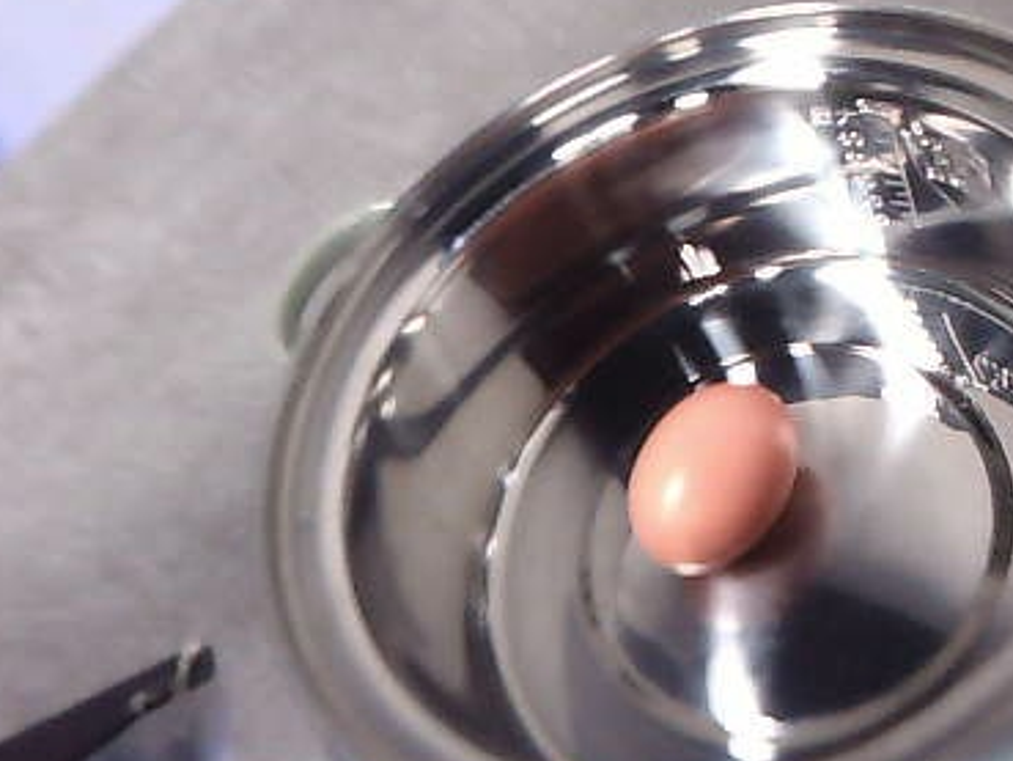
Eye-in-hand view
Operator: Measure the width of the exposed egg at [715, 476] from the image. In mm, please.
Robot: roughly 44 mm
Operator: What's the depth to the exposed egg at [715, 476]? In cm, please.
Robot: About 33.5 cm.
